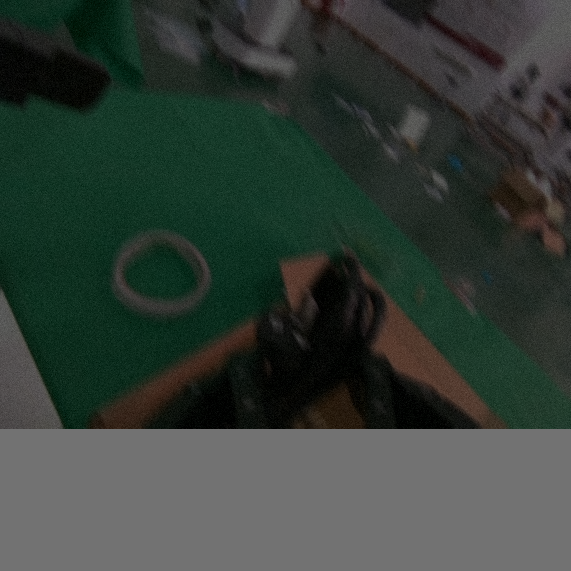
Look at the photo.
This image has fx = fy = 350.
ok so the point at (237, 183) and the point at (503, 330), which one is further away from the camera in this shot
point at (503, 330)
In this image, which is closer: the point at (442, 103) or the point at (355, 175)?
point at (355, 175)
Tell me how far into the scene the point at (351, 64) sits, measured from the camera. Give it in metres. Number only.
5.22
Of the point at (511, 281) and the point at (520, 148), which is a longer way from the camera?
point at (520, 148)
